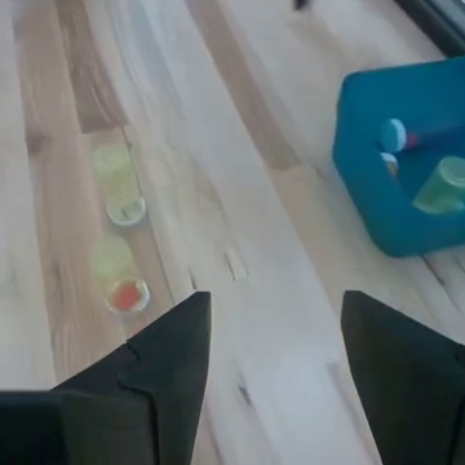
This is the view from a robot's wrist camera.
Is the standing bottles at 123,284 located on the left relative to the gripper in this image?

Yes

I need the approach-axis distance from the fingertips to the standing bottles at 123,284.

144 millimeters

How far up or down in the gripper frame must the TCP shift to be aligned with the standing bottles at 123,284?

Down 69 millimeters

